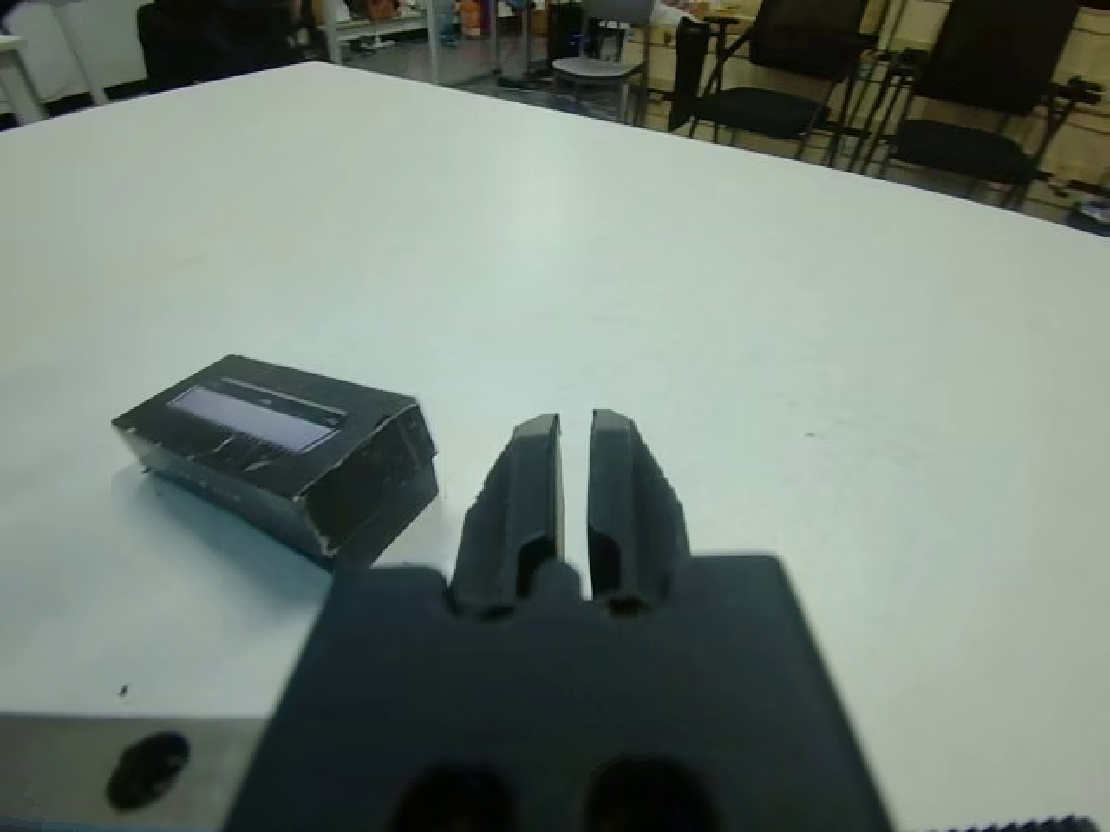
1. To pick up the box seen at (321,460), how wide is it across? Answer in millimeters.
Approximately 58 millimetres
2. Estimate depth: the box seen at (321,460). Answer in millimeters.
Approximately 165 millimetres
